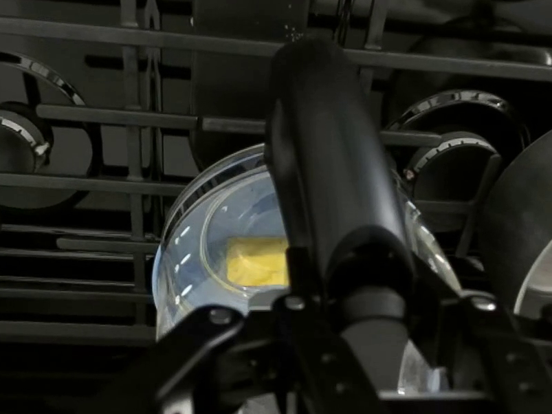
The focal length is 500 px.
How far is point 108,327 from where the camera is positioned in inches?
16.39

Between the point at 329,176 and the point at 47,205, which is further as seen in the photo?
the point at 47,205

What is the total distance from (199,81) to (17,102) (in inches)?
5.28

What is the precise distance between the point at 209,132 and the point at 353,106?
18.2 centimetres

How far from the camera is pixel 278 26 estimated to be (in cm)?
33.5

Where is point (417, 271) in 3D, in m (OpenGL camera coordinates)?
(0.041, -0.019, -0.148)

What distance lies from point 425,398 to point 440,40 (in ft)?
0.993

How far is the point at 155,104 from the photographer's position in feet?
1.129

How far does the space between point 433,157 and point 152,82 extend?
216mm

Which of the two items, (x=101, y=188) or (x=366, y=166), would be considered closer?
(x=366, y=166)

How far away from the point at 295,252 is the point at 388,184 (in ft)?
0.120

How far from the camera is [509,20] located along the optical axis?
0.341 m

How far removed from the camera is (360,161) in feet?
0.540

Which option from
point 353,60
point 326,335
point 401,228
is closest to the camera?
point 326,335

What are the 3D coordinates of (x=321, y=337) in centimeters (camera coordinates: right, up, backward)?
(0.9, -2.7, -10.4)

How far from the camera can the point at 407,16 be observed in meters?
0.335

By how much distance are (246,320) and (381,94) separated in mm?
296

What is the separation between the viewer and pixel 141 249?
38.3cm

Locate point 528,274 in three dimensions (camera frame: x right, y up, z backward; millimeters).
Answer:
(146, -39, -295)

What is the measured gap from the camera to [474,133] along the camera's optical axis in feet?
1.331

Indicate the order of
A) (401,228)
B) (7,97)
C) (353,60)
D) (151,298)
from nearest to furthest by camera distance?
1. (401,228)
2. (353,60)
3. (7,97)
4. (151,298)

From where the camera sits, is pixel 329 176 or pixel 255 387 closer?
pixel 255 387

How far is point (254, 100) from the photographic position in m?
0.351
